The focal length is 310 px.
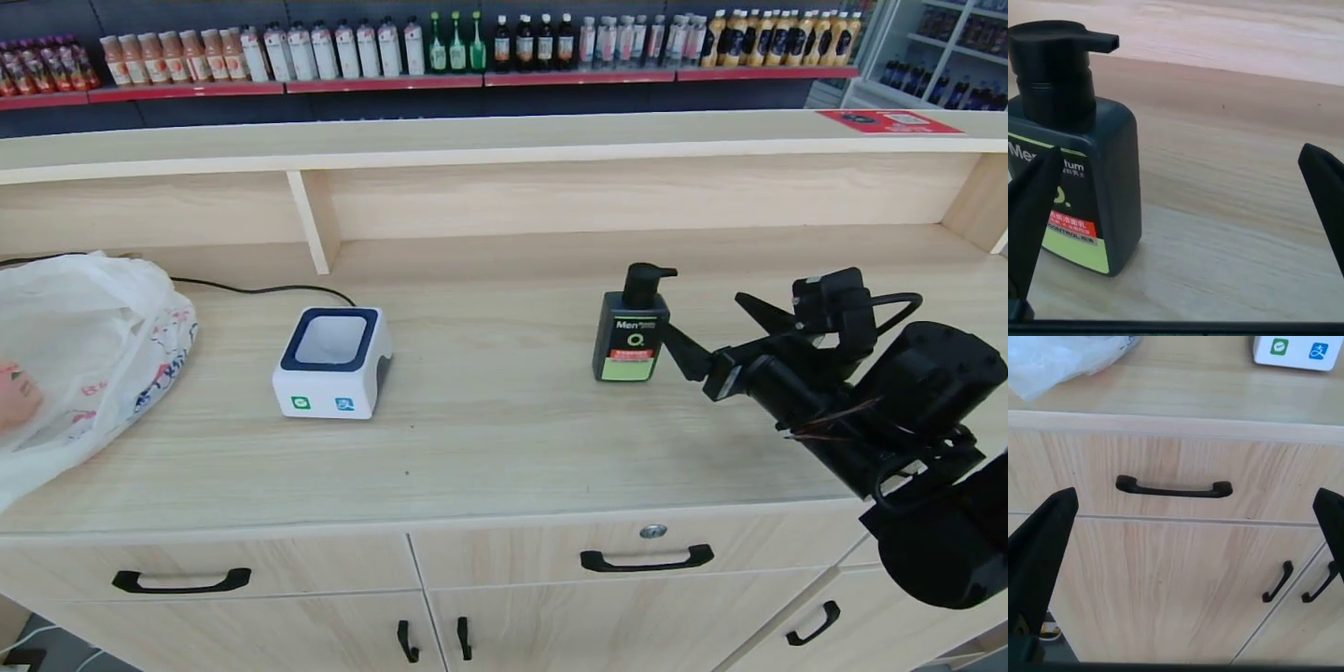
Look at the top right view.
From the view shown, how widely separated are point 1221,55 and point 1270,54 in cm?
6.7

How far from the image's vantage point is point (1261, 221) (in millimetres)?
223

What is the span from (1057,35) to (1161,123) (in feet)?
0.684

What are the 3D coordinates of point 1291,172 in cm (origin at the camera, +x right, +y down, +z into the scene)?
(9.9, 0.4, 26.9)

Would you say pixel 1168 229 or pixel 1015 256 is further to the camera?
pixel 1168 229

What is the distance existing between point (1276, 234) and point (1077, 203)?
0.136 metres

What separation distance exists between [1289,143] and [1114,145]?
0.698ft

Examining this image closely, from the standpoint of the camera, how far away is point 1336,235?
0.100 m

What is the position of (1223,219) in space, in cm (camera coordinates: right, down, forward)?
(3.4, 3.7, 22.4)

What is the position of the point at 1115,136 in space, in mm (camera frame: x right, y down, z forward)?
(-29, -15, 143)

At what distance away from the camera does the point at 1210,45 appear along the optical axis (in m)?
0.436

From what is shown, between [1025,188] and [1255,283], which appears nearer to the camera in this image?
[1025,188]

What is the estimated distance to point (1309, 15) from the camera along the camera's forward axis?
1.237 feet

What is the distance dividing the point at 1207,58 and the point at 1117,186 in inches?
13.55

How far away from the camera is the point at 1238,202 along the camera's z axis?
0.238 metres

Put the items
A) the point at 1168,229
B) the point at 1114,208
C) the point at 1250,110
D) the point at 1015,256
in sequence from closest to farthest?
1. the point at 1015,256
2. the point at 1114,208
3. the point at 1168,229
4. the point at 1250,110

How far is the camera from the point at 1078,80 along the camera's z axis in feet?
0.435

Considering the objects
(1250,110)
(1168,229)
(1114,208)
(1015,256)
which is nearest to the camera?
(1015,256)

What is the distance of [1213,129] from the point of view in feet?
1.047

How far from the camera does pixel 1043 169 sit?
0.105 meters

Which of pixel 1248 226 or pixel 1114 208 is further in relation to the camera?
pixel 1248 226

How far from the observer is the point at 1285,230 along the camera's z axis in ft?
0.708
